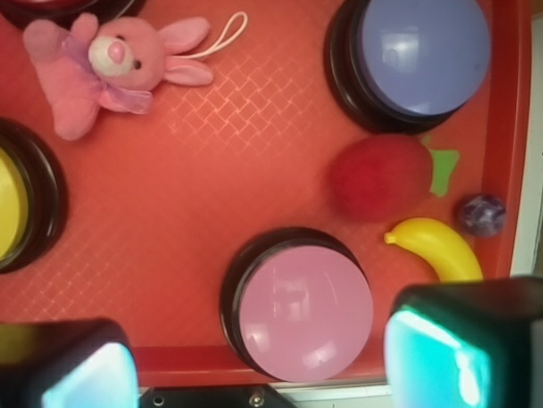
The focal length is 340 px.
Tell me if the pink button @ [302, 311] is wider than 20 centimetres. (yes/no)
No
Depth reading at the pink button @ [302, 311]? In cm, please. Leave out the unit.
17.1
